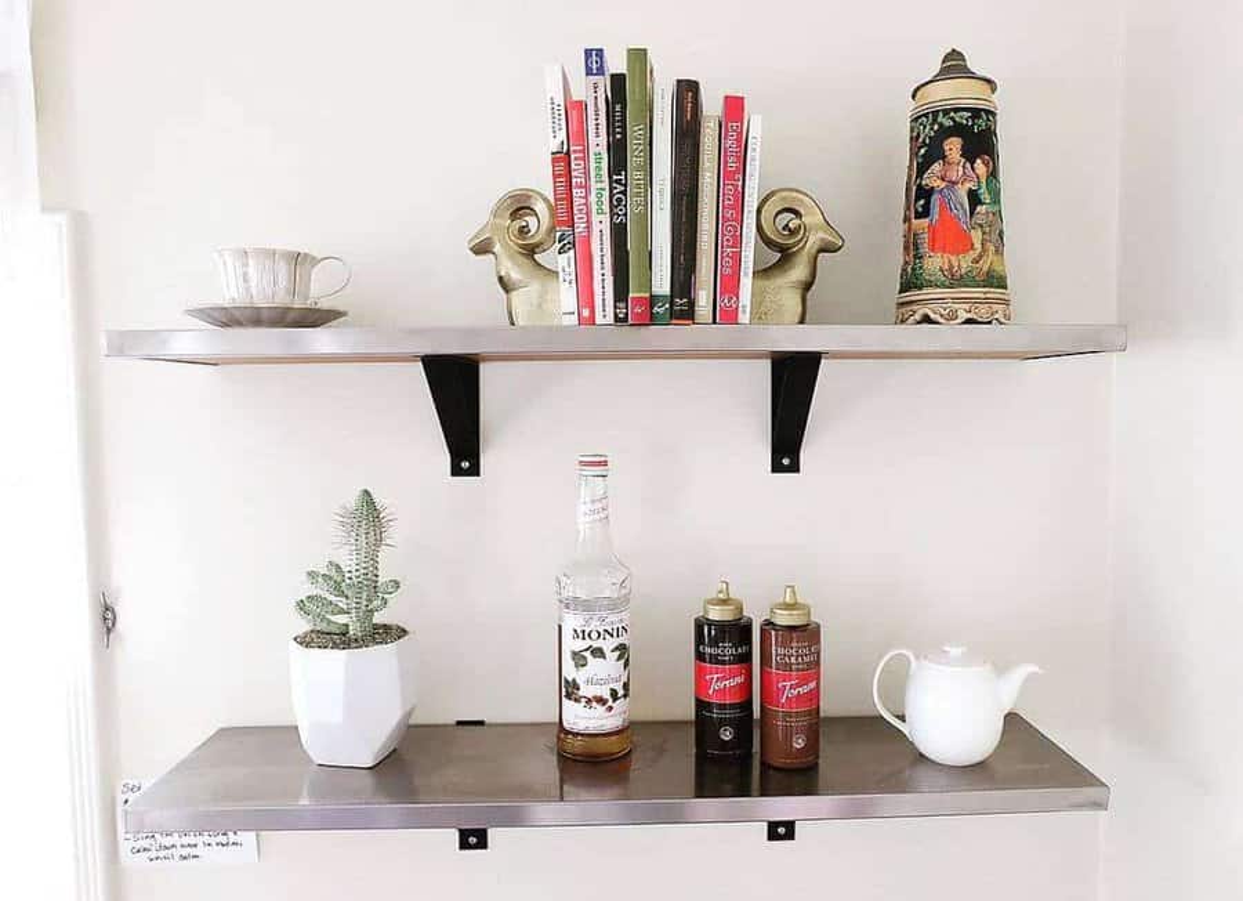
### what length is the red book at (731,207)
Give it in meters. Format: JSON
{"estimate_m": 0.21}

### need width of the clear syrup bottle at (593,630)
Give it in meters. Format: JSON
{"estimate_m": 0.07}

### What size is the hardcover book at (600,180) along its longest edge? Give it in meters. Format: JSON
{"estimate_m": 0.25}

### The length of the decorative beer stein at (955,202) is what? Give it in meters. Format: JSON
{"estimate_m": 0.26}

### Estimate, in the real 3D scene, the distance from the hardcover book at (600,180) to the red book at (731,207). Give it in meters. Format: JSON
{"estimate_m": 0.12}

